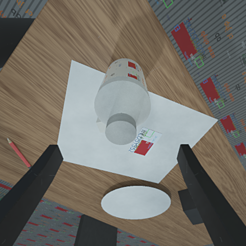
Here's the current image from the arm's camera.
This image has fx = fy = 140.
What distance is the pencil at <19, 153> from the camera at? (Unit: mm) Estimated at 389 mm.
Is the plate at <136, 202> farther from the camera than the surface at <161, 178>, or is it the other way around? The plate at <136, 202>, by depth.
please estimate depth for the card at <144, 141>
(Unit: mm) The depth is 354 mm.
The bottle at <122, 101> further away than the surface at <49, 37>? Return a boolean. false
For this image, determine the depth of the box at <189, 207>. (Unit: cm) The depth is 43.4 cm.
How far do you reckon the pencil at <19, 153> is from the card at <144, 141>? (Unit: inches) About 12.8 in apart.
